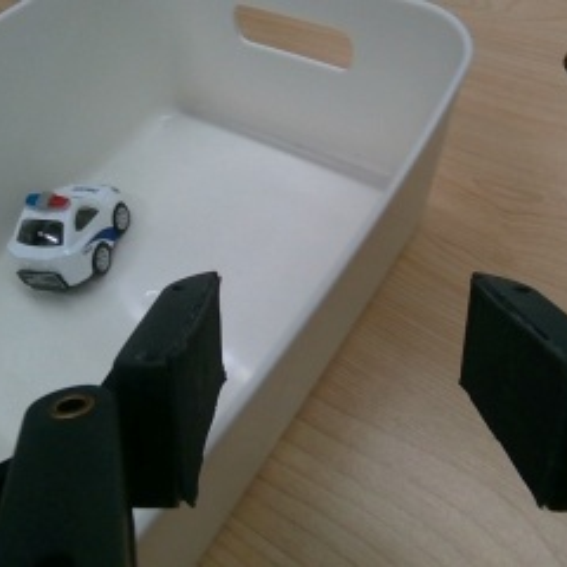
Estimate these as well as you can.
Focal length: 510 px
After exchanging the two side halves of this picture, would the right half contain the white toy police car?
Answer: yes
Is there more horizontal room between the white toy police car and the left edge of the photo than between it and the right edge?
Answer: no
